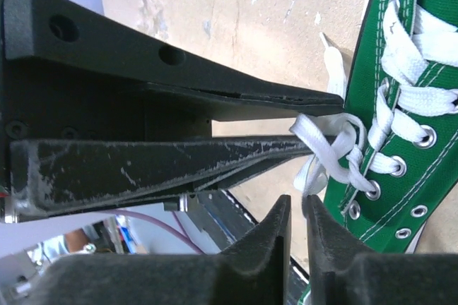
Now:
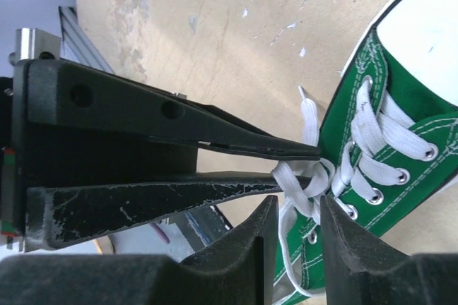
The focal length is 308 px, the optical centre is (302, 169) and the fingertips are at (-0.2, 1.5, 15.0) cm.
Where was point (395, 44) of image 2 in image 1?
out of view
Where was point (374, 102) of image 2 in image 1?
[405, 22]
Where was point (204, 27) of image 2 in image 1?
[218, 27]
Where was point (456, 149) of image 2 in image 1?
out of view
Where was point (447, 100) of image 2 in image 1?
out of view
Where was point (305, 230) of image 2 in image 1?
[344, 202]
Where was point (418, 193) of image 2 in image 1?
out of view
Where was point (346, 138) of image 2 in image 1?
[378, 81]
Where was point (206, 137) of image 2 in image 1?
[212, 85]
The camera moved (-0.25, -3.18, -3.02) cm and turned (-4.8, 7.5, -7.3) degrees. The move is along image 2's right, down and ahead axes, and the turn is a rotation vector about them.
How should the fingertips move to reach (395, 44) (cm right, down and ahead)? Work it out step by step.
Same point in image 1: out of view, so can't triangulate
Depth ≈ 14.3 cm
Right of the camera = (x − centre x) × depth / focal length = (395 − 302) × 14.3 / 308 = 4.3 cm
Down from the camera = (y − centre y) × depth / focal length = (44 − 169) × 14.3 / 308 = -5.8 cm
From the fingertips = (right, down, depth) − fingertips = (4.3, -5.8, 14.3) − (-0.2, 1.5, 15.0) = (4.5, -7.3, -0.7) cm
Between the fingers? no
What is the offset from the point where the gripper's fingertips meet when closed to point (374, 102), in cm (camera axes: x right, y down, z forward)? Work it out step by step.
Same point in image 1: (405, 22)
Lens distortion: small
Corrected for the turn = (405, 22) rotated by (4.8, -7.5, 7.3) degrees = (384, 8)
Shift in y = 8 − 102 = -94 px
Pixels from centre = 8 − 169 = -161 px
Depth = (focal length × move down − pixels from centre × move ahead) / shift = (308 × (-3.18) − (-161) × (-3.02)) / (-94) = (-979.44 − 486.22) / (-94) = -1465.66 / (-94) = 15.6 cm
Right of the camera = (x − centre x) × depth / focal length = (374 − 302) × 15.6 / 308 = 3.6 cm
Down from the camera = (y − centre y) × depth / focal length = (102 − 169) × 15.6 / 308 = -3.4 cm
From the fingertips = (right, down, depth) − fingertips = (3.6, -3.4, 15.6) − (-0.2, 1.5, 15.0) = (3.8, -4.9, 0.6) cm
Between the fingers? no
